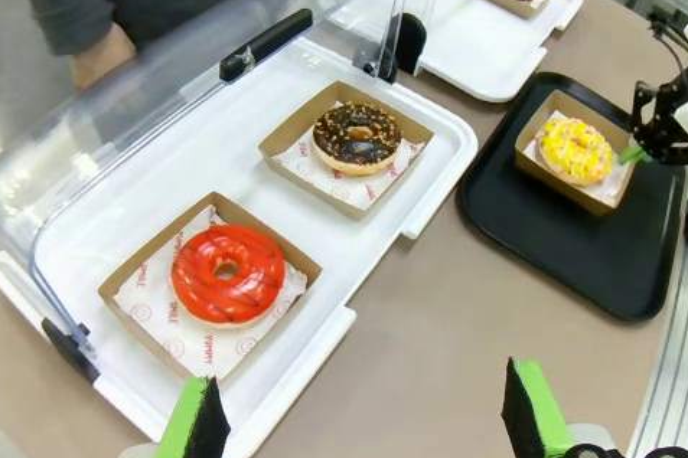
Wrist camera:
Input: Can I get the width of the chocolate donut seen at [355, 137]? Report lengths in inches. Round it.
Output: 4 in.
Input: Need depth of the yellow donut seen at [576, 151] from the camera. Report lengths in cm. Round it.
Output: 55 cm.
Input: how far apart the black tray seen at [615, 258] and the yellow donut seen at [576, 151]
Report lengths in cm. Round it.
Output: 13 cm.
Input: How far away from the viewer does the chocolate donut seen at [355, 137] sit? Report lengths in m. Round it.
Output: 0.54 m.
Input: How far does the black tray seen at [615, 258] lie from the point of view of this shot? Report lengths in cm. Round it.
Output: 53 cm.
